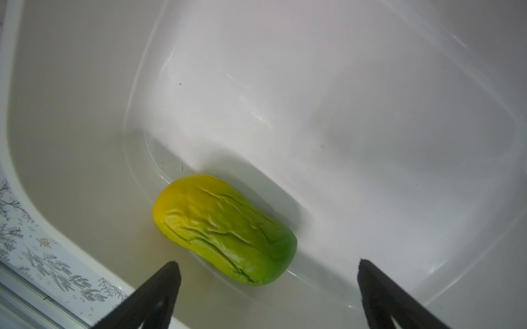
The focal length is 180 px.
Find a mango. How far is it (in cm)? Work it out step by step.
Pixel: (204, 214)
Edge pixels: (164, 189), (287, 266)
Size in pixels = √((287 - 164)² + (266 - 189)²) = 145 px
True size ≈ 11.5 cm
Depth = focal length · true size / size in pixels = 180 · 11.5 / 145 = 14.3 cm
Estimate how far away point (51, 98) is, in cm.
10.8
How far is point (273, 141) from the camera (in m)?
0.17
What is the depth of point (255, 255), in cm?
14.0
